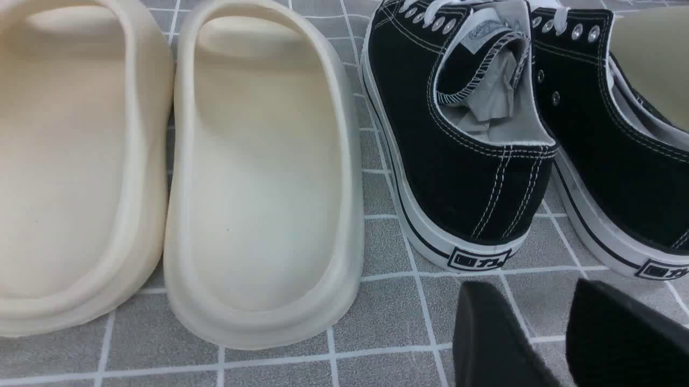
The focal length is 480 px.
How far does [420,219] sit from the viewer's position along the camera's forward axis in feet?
0.815

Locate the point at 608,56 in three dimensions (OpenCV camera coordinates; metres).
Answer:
(0.144, -0.079, 0.269)

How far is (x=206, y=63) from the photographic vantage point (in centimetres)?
28.6

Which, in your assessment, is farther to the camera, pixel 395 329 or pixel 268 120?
pixel 268 120

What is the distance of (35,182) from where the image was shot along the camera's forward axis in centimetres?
24.1

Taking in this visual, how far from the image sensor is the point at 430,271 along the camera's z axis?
249mm

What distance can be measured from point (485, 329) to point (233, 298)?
0.135 m

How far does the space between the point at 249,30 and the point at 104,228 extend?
5.43 inches

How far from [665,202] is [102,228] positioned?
26.8 centimetres

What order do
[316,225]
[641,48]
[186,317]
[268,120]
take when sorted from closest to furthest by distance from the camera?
[186,317] < [316,225] < [268,120] < [641,48]

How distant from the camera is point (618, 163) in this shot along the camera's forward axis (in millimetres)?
254

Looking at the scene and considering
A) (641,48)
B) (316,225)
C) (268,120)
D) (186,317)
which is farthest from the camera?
(641,48)

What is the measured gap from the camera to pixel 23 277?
0.208 meters

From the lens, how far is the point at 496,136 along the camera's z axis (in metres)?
0.287

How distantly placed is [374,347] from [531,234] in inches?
4.74

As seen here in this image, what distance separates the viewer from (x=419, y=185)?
0.248 m

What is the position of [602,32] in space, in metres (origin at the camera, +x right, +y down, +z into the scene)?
(0.139, -0.091, 0.265)

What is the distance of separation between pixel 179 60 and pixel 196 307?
0.133 metres

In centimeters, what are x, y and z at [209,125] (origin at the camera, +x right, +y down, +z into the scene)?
(-7.6, -4.1, 26.8)

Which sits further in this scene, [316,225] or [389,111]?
[389,111]

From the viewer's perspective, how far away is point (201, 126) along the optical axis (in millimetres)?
256

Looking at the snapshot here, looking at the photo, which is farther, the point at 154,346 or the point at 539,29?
the point at 539,29

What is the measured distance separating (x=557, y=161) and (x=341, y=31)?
0.212 m
